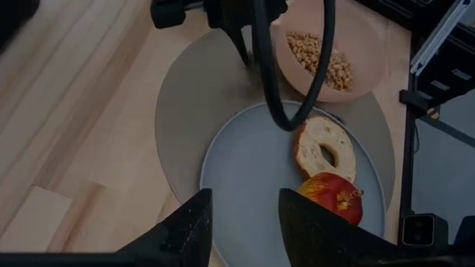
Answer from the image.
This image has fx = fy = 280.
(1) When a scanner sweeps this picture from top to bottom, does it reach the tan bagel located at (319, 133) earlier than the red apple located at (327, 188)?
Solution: yes
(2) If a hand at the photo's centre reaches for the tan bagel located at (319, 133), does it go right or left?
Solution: right
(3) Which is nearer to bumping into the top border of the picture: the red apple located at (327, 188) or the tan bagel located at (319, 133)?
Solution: the tan bagel
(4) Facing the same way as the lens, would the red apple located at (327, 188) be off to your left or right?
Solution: right
